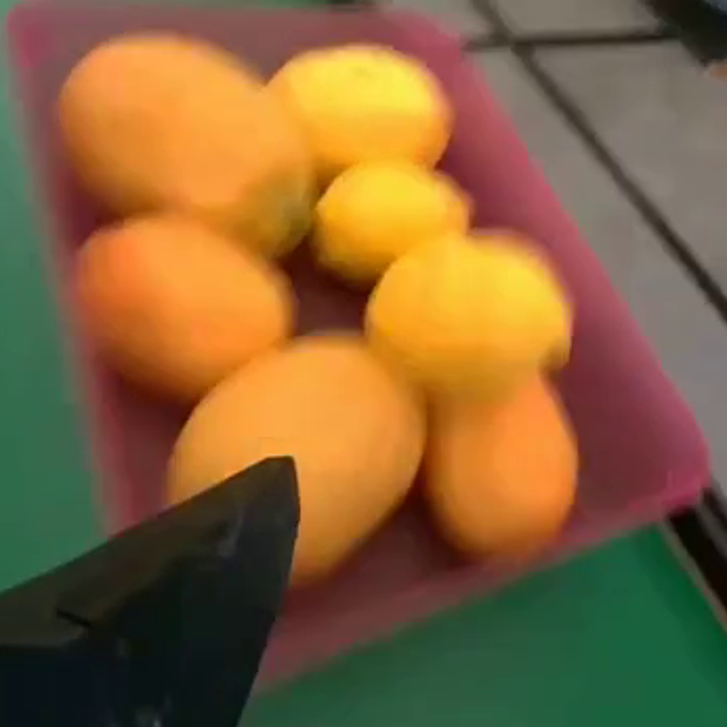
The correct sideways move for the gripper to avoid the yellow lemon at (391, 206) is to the right.
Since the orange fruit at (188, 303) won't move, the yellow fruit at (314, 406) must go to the left in the image to meet it.
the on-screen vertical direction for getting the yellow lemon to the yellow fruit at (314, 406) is down
